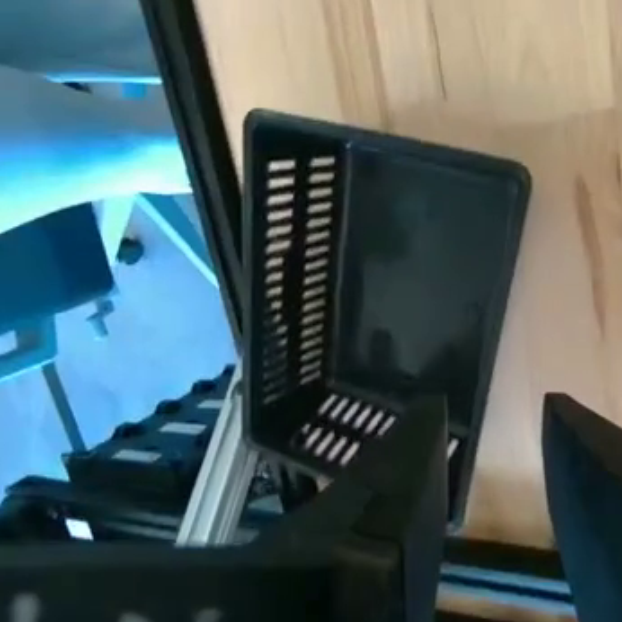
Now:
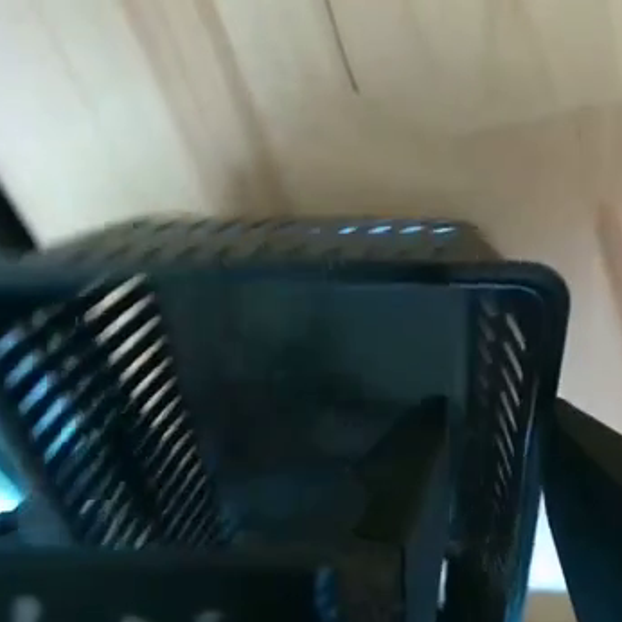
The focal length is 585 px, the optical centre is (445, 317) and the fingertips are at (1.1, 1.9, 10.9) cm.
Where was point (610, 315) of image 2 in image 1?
[580, 254]
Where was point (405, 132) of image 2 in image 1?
[470, 123]
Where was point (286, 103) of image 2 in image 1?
[406, 104]
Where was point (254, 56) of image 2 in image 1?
[392, 69]
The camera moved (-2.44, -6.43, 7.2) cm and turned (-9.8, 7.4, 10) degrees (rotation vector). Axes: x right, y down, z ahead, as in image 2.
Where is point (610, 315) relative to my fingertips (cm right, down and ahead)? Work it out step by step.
In image 1: (580, 254)
Lens distortion: small
Without the rotation = (580, 254) rotated by (9.8, -7.4, -10) degrees = (484, 136)
Disparity in y = 136 - 315 = -179 px
Pixels from centre = 136 - 317 = -181 px
Depth = (focal length · move down - pixels from centre · move ahead) / disparity = (585 · (-6.43) - (-181) · 7.2) / (-179) = (-3761.55 - (-1303.2)) / (-179) = -2458.35 / (-179) = 13.7 cm
Right of the camera = (x - centre x) · depth / focal length = (610 - 445) · 13.7 / 585 = 3.9 cm
Down from the camera = (y - centre y) · depth / focal length = (315 - 317) · 13.7 / 585 = 0.0 cm
From the fingertips = (right, down, depth) - fingertips = (3.9, 0.0, 13.7) - (1.1, 1.9, 10.9) = (2.8, -1.9, 2.8) cm
Would the fingertips close on that exact spot? no
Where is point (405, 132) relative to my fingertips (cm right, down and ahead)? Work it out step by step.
In image 1: (470, 123)
Lens distortion: small
Without the rotation = (470, 123) rotated by (9.8, -7.4, -10) degrees = (347, 8)
Disparity in y = 8 - 132 = -124 px
Pixels from centre = 8 - 317 = -309 px
Depth = (focal length · move down - pixels from centre · move ahead) / disparity = (585 · (-6.43) - (-309) · 7.2) / (-124) = (-3761.55 - (-2224.8)) / (-124) = -1536.75 / (-124) = 12.4 cm
Right of the camera = (x - centre x) · depth / focal length = (405 - 445) · 12.4 / 585 = -0.8 cm
Down from the camera = (y - centre y) · depth / focal length = (132 - 317) · 12.4 / 585 = -3.9 cm
From the fingertips = (right, down, depth) - fingertips = (-0.8, -3.9, 12.4) - (1.1, 1.9, 10.9) = (-1.9, -5.8, 1.5) cm
Would the fingertips close on that exact spot? no
